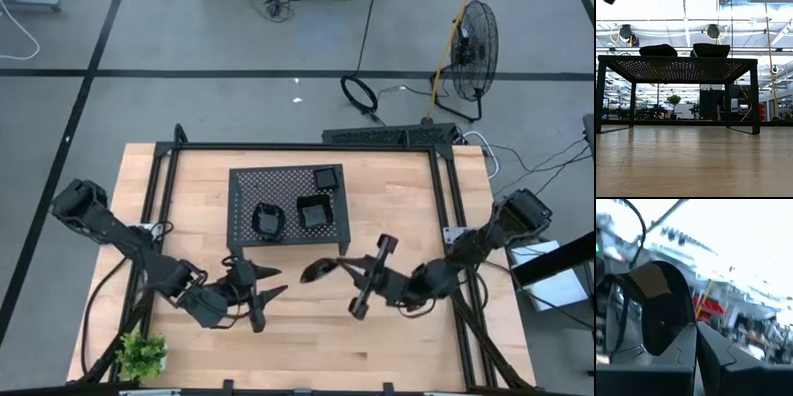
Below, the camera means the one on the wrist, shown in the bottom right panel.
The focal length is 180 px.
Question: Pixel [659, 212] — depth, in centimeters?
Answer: 263.8 centimeters.

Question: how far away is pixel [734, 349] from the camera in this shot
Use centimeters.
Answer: 7.1 centimeters.

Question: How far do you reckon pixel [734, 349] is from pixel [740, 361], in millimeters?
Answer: 9 millimeters.

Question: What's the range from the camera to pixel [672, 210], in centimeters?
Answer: 244.6 centimeters.

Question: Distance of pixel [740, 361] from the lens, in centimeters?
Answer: 6.2 centimeters.

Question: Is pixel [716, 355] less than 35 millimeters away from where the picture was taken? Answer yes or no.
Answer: No.

